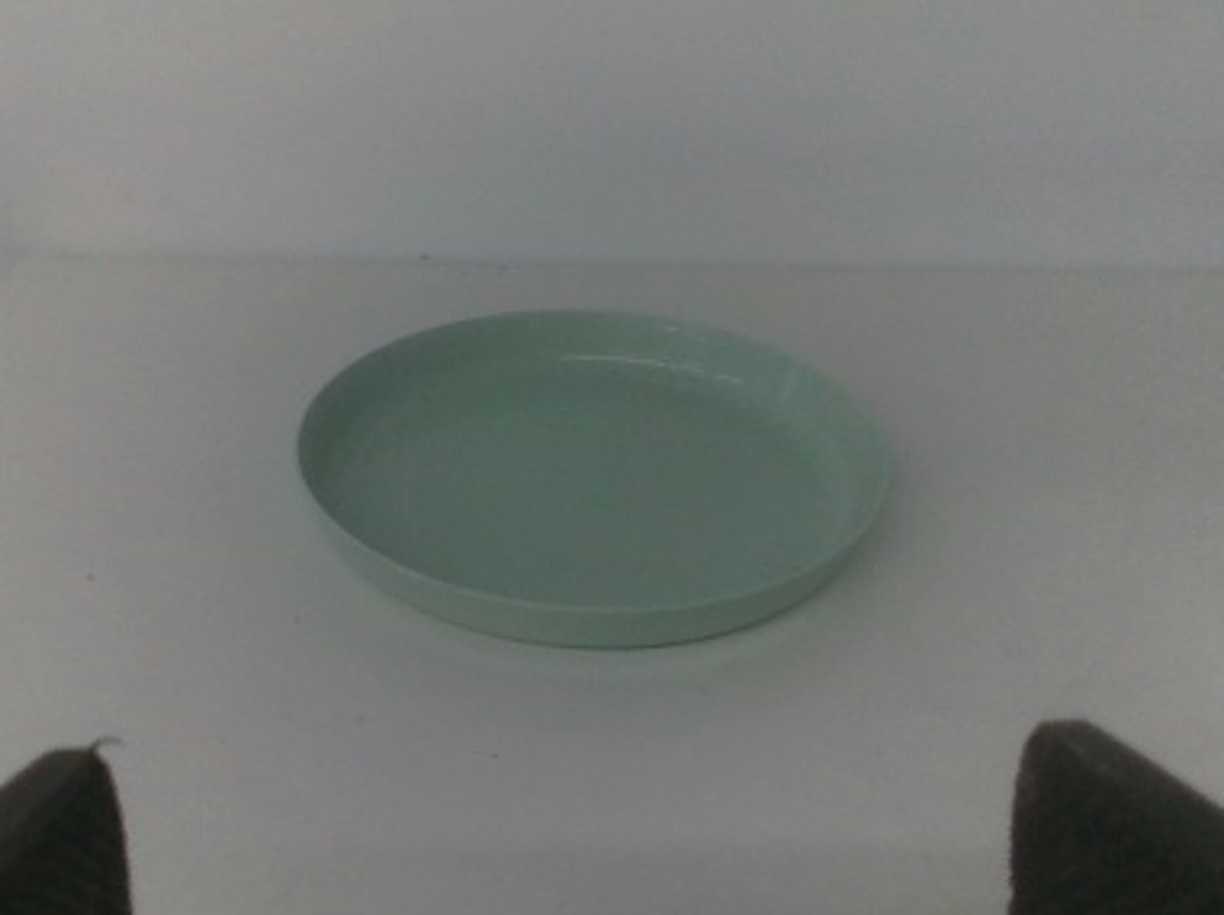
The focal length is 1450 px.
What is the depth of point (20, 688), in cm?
38.7
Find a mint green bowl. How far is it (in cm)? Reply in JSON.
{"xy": [599, 473], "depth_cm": 47.9}
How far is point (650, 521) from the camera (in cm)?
45.4
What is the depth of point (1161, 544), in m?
0.453
